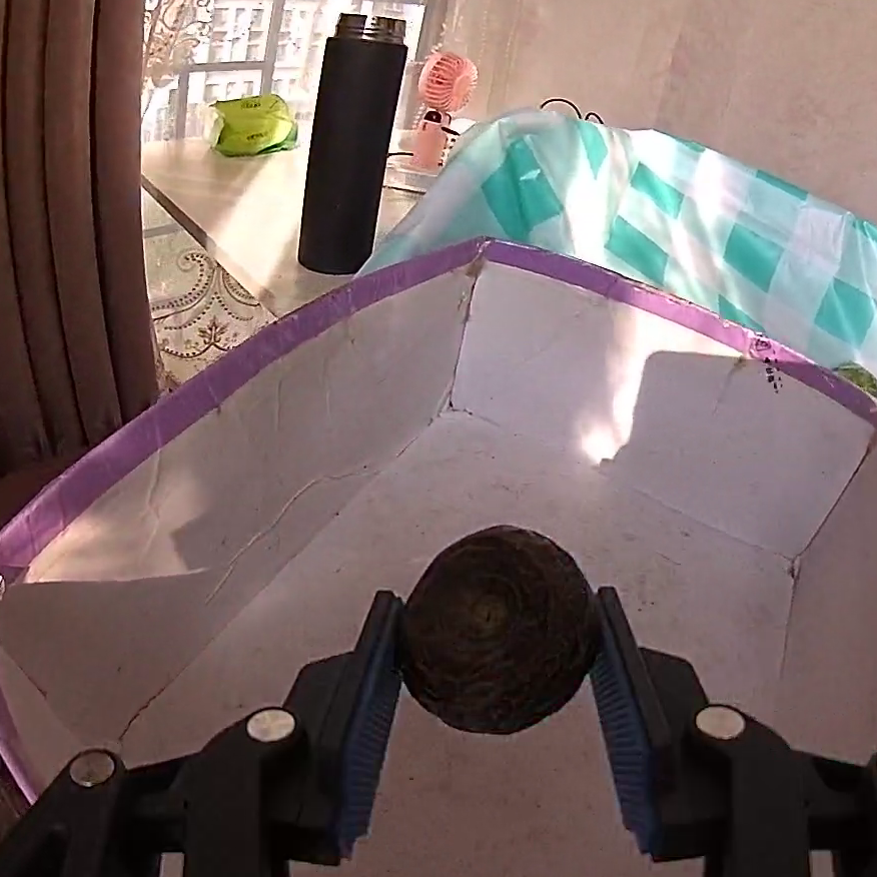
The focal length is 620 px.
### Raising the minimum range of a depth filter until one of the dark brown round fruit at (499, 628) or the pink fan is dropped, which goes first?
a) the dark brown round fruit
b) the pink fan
a)

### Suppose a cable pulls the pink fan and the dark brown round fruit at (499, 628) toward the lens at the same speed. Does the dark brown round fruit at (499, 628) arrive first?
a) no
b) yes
b)

